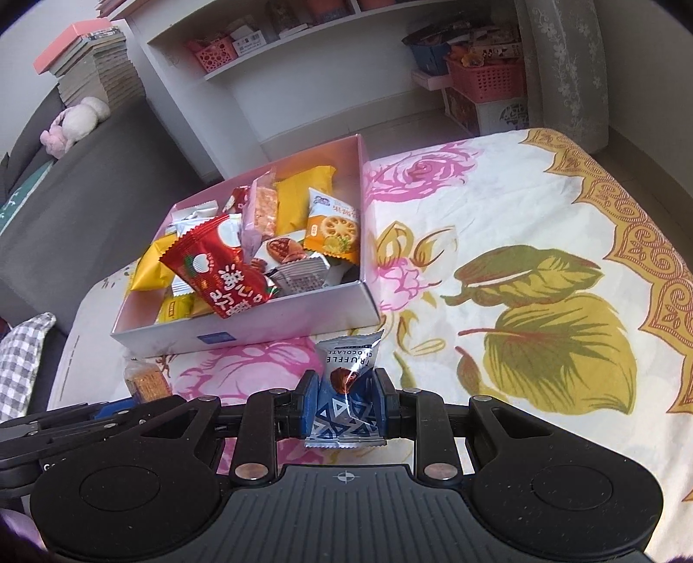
For this image, is the point at (x=479, y=182) less than 10 centimetres away from the camera? True or false?
False.
Please report how much more distance separates the camera from the point at (x=471, y=376) than from the blue chocolate truffle packet at (x=346, y=389).
~4.4 centimetres.
So how far is the blue chocolate truffle packet at (x=346, y=389) from the point at (x=479, y=182)?
~23.1 centimetres.
Would you say the point at (x=396, y=23) sits under 140 centimetres away from the camera? True or false?
True.
